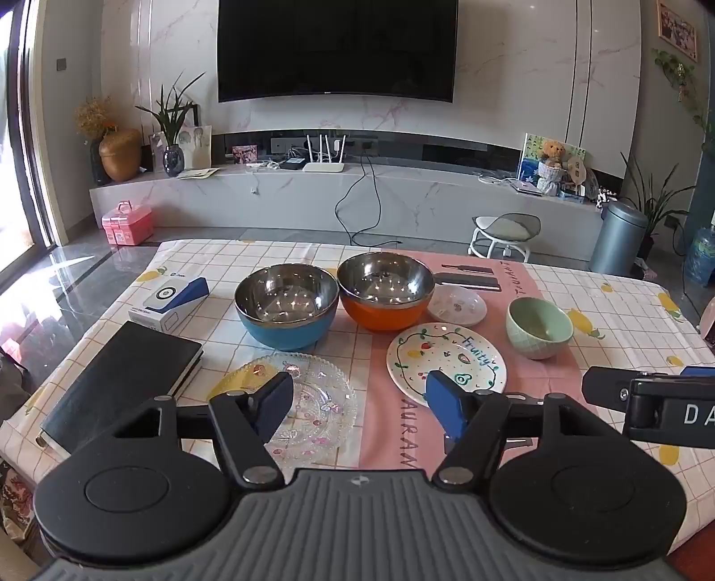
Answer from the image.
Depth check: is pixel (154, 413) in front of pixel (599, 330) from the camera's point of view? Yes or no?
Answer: yes
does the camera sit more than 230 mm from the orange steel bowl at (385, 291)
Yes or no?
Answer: yes
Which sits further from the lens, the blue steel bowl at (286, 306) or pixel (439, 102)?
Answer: Pixel (439, 102) is further away.
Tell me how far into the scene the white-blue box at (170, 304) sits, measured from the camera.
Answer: Maybe 410 mm.
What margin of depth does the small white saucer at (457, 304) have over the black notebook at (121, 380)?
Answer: It's 181 mm deeper.
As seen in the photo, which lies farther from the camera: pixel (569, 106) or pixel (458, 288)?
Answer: Farther: pixel (569, 106)
